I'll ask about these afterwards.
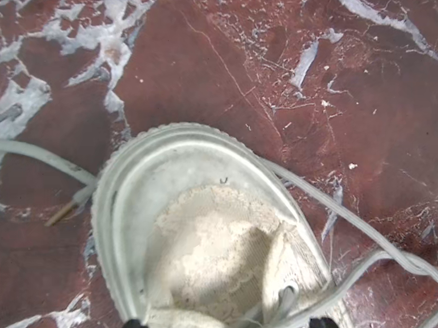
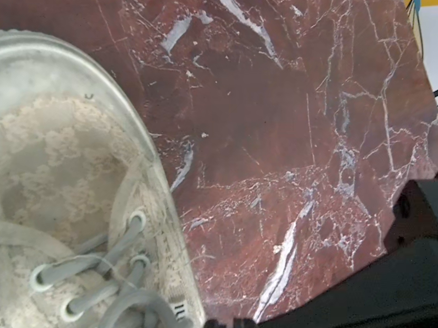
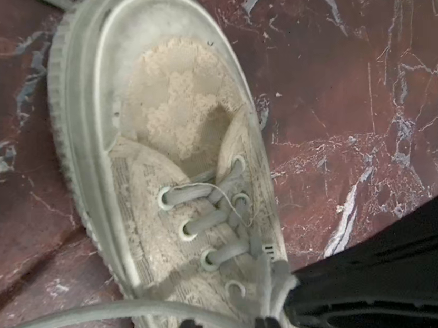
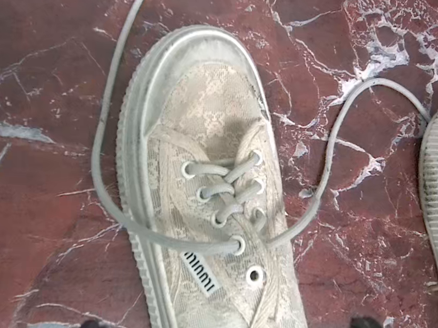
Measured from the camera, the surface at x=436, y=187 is 28.1 centimetres away.
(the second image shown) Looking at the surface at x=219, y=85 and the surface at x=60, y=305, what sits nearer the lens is the surface at x=60, y=305.
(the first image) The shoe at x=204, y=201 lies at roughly 15.4 centimetres from the camera.
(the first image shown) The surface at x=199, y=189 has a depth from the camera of 15.1 centimetres.
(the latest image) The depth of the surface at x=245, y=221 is 18.1 centimetres.
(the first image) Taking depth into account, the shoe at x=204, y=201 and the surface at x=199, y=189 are 0.6 centimetres apart.
